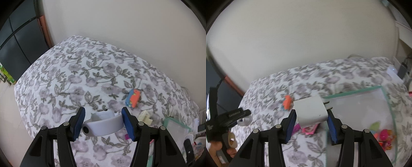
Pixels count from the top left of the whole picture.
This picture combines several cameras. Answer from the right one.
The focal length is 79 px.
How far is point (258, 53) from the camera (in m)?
0.496
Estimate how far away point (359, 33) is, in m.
0.281
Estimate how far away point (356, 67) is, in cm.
33.9
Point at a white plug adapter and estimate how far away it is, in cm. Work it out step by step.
Position in the image: (311, 111)
Endpoints: (296, 116), (324, 105)
Span in the image = sqrt((324 - 296)**2 + (116 - 105)**2) = 30 px
Actual span ~ 4.1 cm
Distance = focal length * actual span / span in the image = 79 * 4.1 / 30 = 10.8 cm
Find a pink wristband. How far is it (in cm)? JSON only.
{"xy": [309, 129], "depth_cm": 25.2}
